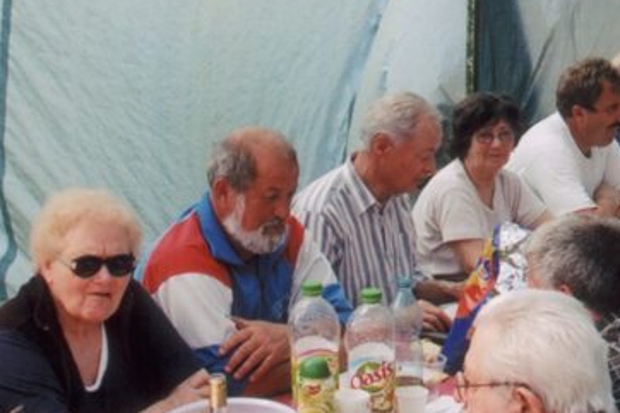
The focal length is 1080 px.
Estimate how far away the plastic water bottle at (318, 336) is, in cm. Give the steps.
Endpoints: (315, 281), (297, 405)
True size ~ 38.5 cm
Size in the image = sqrt((315 - 297)**2 + (405 - 281)**2) = 125 px
Depth = focal length * true size / size in the image = 1080 * 38.5 / 125 = 332.6 cm
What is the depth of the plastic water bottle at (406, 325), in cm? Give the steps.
Endpoints: (404, 276), (411, 385)
True size ~ 34.9 cm
Size in the image = sqrt((411 - 404)**2 + (385 - 276)**2) = 109 px
Depth = focal length * true size / size in the image = 1080 * 34.9 / 109 = 345.8 cm
